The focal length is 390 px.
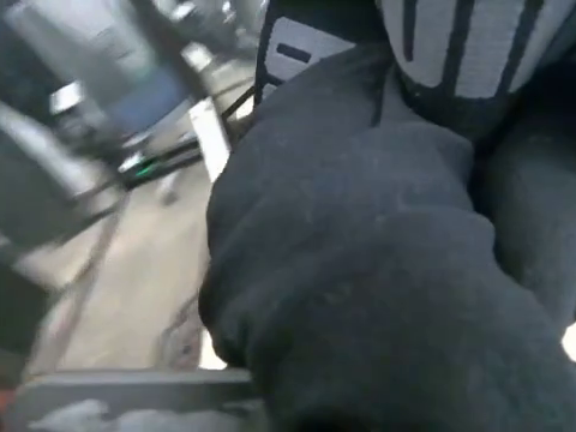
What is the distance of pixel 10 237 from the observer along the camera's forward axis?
103.39 inches

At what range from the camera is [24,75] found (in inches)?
91.97

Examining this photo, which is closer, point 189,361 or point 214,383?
point 214,383

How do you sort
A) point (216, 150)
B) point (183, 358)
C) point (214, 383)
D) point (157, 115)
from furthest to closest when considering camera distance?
point (157, 115) > point (216, 150) > point (183, 358) > point (214, 383)

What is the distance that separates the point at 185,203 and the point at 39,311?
0.970m

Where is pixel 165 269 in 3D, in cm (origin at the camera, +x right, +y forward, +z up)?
(-65.1, 213.5, -28.6)

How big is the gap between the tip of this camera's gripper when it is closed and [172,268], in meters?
2.121

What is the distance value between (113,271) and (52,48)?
131.9 centimetres

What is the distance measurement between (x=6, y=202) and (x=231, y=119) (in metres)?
2.431

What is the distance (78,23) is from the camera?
2298mm

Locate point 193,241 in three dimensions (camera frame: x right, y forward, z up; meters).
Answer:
(-0.512, 2.188, -0.142)

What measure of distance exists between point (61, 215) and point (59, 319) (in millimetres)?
859

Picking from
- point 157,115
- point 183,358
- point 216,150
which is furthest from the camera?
point 157,115

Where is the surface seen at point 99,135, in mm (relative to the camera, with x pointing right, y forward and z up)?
(-1142, 2457, 492)

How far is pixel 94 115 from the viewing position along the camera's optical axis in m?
2.425

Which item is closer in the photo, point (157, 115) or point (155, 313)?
point (155, 313)

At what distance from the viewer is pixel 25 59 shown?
2.308 m

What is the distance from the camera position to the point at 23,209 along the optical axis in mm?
2624

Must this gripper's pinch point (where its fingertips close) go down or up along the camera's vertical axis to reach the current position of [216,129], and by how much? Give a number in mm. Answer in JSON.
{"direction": "up", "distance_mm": 175}

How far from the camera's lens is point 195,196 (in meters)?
2.492

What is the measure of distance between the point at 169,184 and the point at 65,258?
0.833 m

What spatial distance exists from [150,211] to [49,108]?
2.770 feet

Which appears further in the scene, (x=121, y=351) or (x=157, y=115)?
(x=157, y=115)

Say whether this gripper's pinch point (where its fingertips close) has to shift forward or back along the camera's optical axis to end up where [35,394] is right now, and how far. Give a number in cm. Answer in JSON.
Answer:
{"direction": "back", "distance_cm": 6.9}

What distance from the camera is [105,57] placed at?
242.2cm

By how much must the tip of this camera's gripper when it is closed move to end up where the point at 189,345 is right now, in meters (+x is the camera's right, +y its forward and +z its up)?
(-0.133, 0.349, -0.130)

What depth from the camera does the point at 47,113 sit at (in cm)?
247.2
